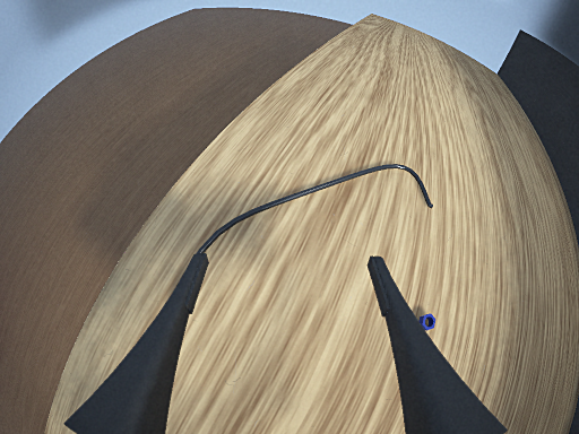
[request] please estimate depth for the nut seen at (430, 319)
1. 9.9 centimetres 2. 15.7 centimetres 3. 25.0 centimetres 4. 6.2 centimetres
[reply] 2
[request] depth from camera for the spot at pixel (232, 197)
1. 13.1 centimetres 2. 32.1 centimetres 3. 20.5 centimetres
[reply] 3
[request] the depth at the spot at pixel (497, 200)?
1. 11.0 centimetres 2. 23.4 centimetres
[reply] 2
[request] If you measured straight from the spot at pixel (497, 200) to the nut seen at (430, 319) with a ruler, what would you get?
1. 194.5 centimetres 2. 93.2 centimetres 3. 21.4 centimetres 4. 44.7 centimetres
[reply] 3
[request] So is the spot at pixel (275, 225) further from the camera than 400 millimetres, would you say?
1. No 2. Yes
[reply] 1
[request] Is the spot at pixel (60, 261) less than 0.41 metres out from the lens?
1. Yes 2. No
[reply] 2
